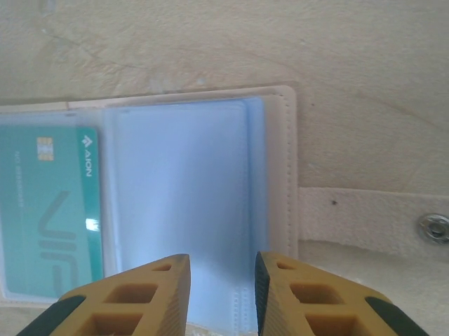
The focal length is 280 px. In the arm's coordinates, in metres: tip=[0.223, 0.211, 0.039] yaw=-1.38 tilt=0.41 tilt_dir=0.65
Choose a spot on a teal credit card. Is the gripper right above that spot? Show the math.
Teal credit card: at (50, 222)
Going straight down, the gripper lands at: (236, 239)
Gap right in the image: about -0.093 m
Gap up in the image: about 0.002 m
Image right, in the arm's axes = (cos(yaw), sin(yaw)) = (cos(-1.38), sin(-1.38)) = (0.190, -0.982)
Image up, in the arm's axes = (-sin(yaw), cos(yaw)) = (0.982, 0.190)
Move = gap right * image right + gap up * image up = -0.093 * (0.190, -0.982) + 0.002 * (0.982, 0.190) = (-0.016, 0.092) m
Goal = tip + move = (0.223, 0.211) + (-0.016, 0.092) = (0.207, 0.303) m
Length of the move = sqrt((-0.016)^2 + 0.092^2) = 0.093 m
Lined up (within 0.02 m)? 0.093 >= 0.02, so no
